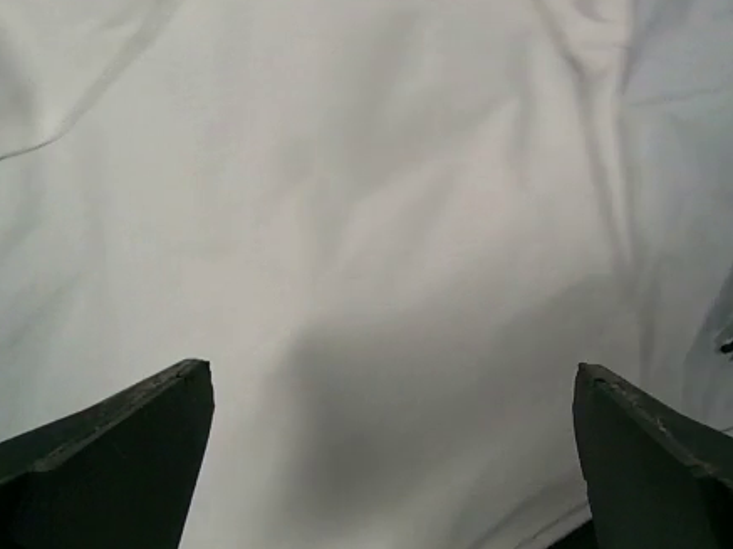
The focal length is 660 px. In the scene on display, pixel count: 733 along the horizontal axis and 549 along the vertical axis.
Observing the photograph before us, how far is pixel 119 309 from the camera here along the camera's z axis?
21.8 centimetres

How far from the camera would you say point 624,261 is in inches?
7.63

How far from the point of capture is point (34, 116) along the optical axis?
0.744 feet

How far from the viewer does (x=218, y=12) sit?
19.2cm

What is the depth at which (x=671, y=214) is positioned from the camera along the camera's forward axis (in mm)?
188

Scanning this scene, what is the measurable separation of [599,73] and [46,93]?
178mm

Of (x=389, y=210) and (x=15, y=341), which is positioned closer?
(x=389, y=210)

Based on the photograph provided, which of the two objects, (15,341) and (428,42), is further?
(15,341)

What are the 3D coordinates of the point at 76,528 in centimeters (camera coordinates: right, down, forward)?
(-4.1, 3.6, 9.4)

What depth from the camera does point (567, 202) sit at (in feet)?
0.603

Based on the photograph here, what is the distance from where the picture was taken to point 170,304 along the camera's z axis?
0.210 metres

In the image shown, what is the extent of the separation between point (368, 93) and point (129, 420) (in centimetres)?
10.6

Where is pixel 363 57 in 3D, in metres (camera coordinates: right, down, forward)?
(-0.001, -0.057, 0.177)

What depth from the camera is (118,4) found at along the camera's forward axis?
20.8 cm

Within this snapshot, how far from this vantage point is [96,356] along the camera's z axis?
0.225m

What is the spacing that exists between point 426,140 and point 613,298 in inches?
2.97

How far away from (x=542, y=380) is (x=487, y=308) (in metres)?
0.031

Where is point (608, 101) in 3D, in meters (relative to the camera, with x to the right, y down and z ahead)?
(0.073, -0.052, 0.195)

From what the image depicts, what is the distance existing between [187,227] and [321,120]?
55 mm

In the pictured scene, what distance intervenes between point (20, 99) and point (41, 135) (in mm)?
13
